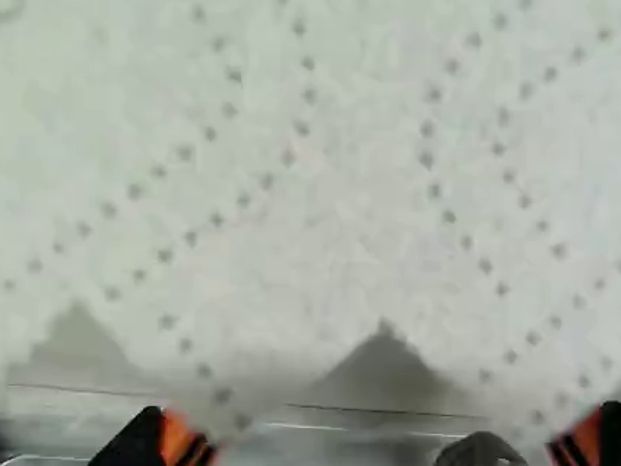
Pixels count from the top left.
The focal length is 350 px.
camera distance: point (x=73, y=358) less than point (x=84, y=162)?
Answer:
No
How far is point (x=34, y=216) from me, looking through this camera? Measure in cm. A rough figure will do. Answer in a sentence.
Answer:
Point (x=34, y=216) appears at a camera distance of 30 centimeters.
At what distance from the camera does point (x=21, y=65) appear? Measure in cm. A rough figure will do. Answer in a sentence.
Answer:
Point (x=21, y=65) lies at roughly 25 centimeters from the camera.
For the log: distance between point (x=73, y=358) and point (x=34, y=216)? Measure in cm. A rough figure will do. Answer in a sentence.
Answer:
Point (x=34, y=216) lies at a distance from point (x=73, y=358) of about 16 centimeters.
Looking at this photo, what's the depth of point (x=478, y=275)? Measure in cm. A rough figure will do. Answer in a sentence.
Answer:
Looking through the camera, point (x=478, y=275) is about 25 centimeters away.
What's the camera's distance to point (x=545, y=322)? Measure in cm. A rough figure will do. Answer in a sentence.
Answer:
The camera's distance to point (x=545, y=322) comes out to 26 centimeters.
I'm wondering how far point (x=354, y=233) is from point (x=21, y=65). Measure in cm. A rough figure will do. Answer in a sentence.
Answer:
Measured point to point, point (x=21, y=65) and point (x=354, y=233) are 21 centimeters apart.
need distance point (x=84, y=162) to point (x=545, y=322)
Measure in cm. A rough figure will do. Answer in a sentence.
Answer:
A string stretched from point (x=84, y=162) to point (x=545, y=322) would measure 36 centimeters.
